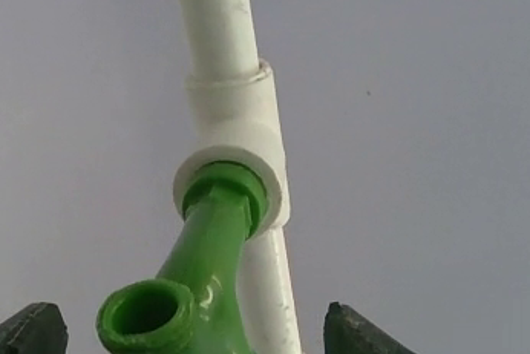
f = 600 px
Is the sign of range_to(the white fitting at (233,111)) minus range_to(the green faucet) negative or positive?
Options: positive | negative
positive

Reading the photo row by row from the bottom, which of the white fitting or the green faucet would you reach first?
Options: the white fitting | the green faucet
the green faucet

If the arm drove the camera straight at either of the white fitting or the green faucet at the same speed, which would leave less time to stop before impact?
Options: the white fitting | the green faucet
the green faucet

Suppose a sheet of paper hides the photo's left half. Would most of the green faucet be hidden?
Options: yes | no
yes

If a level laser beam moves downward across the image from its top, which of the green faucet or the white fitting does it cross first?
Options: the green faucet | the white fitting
the white fitting

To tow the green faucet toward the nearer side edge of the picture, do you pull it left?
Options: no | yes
yes

